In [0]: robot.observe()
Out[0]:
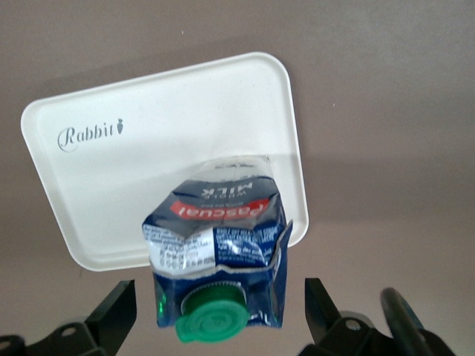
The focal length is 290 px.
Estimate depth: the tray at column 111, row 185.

345 millimeters

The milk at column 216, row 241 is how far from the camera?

132 millimeters

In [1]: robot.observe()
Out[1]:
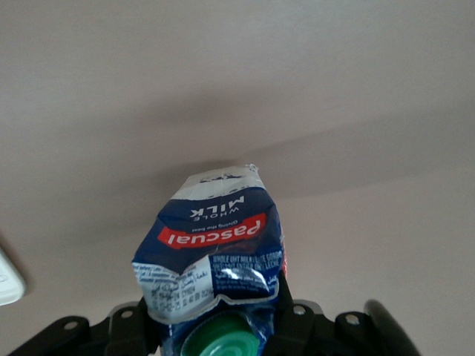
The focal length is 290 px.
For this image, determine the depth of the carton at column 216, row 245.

140 millimeters

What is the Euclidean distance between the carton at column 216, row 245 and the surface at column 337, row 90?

274 millimeters

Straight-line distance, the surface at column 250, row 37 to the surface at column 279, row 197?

203 millimeters

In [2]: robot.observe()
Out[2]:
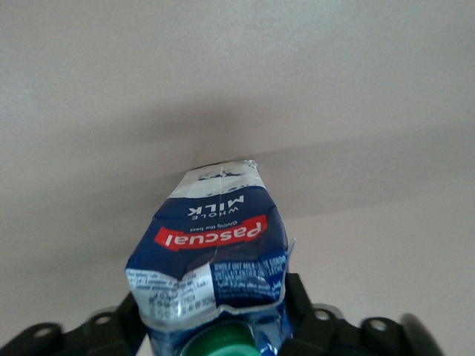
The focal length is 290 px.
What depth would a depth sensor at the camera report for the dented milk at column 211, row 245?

145 millimeters

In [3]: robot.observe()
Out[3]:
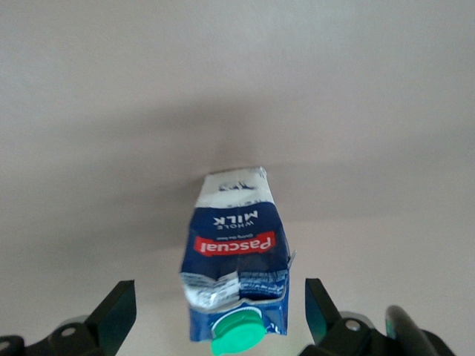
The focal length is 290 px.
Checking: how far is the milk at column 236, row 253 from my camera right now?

172 millimeters

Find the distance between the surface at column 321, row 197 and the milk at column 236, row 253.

215 millimeters

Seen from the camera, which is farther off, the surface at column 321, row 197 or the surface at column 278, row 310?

The surface at column 321, row 197

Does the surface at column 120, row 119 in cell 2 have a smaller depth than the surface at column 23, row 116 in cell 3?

Yes

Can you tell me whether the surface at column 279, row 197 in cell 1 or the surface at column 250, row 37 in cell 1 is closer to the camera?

The surface at column 250, row 37 in cell 1

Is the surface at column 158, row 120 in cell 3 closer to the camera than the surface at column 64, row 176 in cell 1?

Yes

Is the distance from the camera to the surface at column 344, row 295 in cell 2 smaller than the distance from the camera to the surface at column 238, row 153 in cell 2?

No

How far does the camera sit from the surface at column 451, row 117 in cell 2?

280 millimeters

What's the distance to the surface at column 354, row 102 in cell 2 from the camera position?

274 millimeters

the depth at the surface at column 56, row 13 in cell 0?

299 millimeters

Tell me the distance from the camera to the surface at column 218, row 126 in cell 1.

358 millimeters

